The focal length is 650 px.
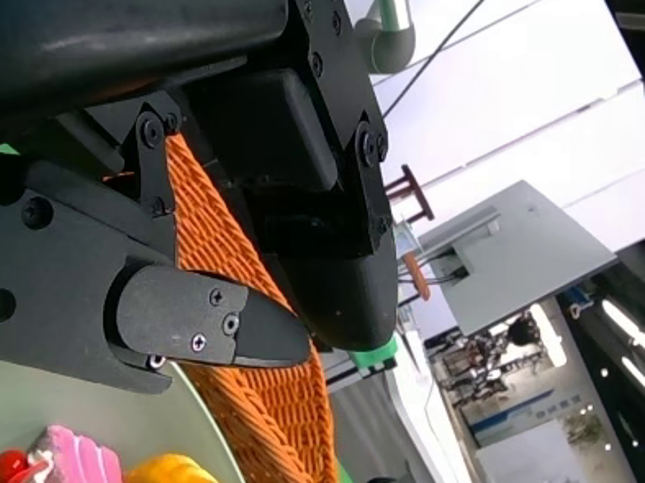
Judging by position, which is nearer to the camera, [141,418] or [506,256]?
[141,418]

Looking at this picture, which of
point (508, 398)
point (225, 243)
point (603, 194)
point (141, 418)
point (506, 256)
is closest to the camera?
point (141, 418)

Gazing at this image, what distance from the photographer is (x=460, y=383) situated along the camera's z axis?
5.704 metres

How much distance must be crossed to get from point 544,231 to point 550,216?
0.167 feet

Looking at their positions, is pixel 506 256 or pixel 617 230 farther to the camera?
pixel 617 230

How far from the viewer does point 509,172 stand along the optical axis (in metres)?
2.042

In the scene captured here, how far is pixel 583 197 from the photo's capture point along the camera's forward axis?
2.157 meters

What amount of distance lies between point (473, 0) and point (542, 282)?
0.858 m

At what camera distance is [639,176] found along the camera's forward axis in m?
2.159

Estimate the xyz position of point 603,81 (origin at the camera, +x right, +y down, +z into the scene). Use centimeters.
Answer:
(84.8, -48.6, 192.8)

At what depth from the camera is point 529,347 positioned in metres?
5.604

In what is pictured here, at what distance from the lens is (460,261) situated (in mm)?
1566

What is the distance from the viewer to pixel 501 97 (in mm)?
1907

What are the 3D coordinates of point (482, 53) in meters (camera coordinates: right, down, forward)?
(0.460, -0.545, 1.834)

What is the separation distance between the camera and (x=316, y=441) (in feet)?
1.530

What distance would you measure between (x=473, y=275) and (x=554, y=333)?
450.7 cm

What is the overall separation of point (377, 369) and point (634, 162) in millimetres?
1478

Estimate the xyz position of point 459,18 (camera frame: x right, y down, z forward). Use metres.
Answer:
(0.384, -0.627, 1.778)

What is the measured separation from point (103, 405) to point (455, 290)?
129.2 centimetres

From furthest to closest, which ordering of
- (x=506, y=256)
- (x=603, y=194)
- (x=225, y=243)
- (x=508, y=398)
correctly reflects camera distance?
(x=508, y=398) > (x=603, y=194) > (x=506, y=256) > (x=225, y=243)

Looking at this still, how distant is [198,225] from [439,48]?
55.54 inches

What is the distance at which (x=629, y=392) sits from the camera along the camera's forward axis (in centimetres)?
578.8
